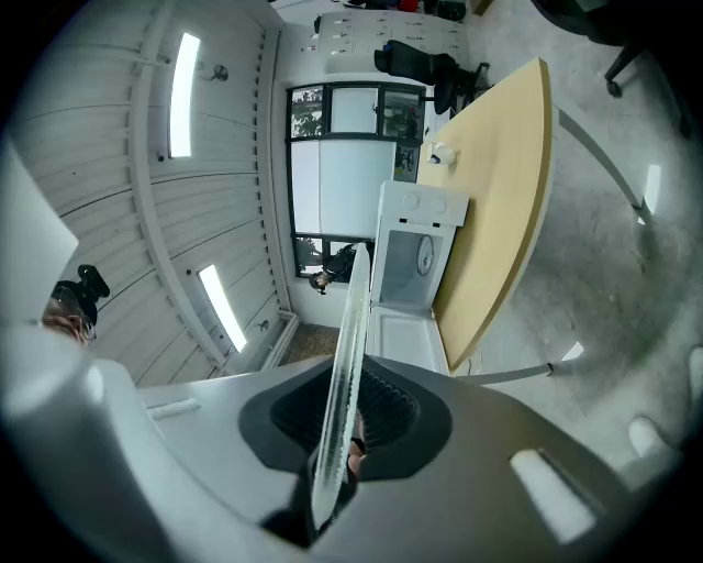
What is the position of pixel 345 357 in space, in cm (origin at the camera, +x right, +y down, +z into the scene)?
(-0.3, 4.9, 9.3)

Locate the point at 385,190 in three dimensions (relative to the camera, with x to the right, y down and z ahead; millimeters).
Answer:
(86, -214, 390)

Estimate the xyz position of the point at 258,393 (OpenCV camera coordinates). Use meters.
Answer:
(-0.039, 0.050, 0.057)

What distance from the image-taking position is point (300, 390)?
65 millimetres

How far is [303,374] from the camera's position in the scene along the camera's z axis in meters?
0.074

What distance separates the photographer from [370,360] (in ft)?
0.314

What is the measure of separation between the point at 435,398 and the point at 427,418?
1.2cm

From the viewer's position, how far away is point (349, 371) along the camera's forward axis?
8.8cm

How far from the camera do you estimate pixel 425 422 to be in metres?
0.044

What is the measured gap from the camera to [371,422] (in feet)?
0.256

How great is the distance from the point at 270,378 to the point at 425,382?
0.075m

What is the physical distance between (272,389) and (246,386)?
0.044ft

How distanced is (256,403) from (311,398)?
0.097ft

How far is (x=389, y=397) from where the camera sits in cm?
6.9

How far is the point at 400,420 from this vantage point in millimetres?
61

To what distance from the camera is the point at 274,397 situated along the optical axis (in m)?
0.055

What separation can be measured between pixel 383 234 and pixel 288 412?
1.547 feet
